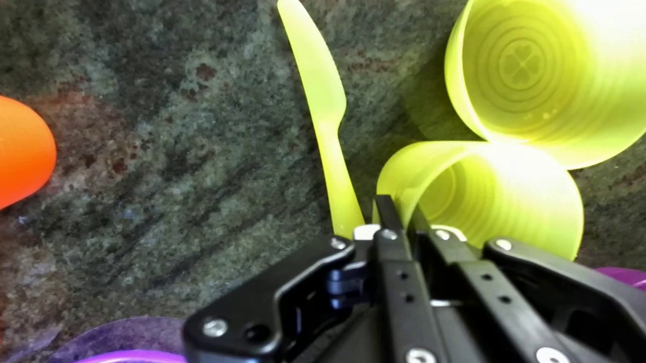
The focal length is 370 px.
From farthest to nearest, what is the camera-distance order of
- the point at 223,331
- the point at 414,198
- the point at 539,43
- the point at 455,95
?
the point at 539,43
the point at 455,95
the point at 414,198
the point at 223,331

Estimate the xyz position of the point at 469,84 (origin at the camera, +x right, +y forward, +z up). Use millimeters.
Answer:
(88, 227, 60)

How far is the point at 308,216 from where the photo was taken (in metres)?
0.235

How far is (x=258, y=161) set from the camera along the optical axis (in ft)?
0.743

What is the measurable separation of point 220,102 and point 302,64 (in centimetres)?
5.3

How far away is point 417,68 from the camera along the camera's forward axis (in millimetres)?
226

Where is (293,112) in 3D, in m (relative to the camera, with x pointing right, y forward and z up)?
(-0.020, 0.224, 0.043)

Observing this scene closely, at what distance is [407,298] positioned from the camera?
0.088 meters

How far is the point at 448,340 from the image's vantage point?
83mm

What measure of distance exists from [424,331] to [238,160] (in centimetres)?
17.3

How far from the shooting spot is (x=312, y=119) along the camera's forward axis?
22.3 cm

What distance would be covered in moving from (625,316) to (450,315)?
0.043m

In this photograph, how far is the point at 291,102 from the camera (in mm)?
222

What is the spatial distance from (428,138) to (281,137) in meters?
0.092

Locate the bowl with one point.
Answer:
(530,101)

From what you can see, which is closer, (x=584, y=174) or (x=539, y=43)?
(x=539, y=43)

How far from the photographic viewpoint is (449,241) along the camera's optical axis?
4.92 inches

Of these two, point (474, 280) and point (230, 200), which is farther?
point (230, 200)
